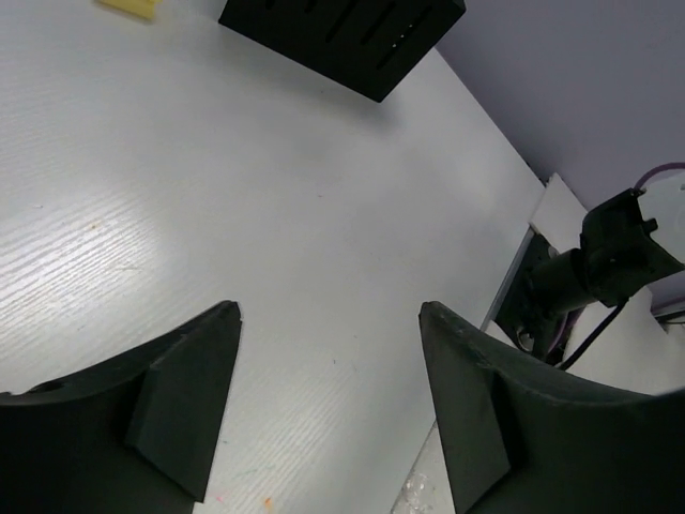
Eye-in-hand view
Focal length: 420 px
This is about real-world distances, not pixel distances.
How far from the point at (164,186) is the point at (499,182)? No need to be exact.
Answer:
Around 44 centimetres.
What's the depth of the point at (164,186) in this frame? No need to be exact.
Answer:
That's 27 centimetres.
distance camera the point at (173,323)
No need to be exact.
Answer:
Its depth is about 24 centimetres.
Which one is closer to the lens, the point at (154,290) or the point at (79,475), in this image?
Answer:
Should be the point at (79,475).
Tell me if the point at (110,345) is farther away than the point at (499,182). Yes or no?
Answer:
No.
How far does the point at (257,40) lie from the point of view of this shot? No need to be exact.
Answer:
I'd say 39 centimetres.
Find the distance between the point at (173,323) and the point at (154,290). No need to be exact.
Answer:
That's roughly 2 centimetres.
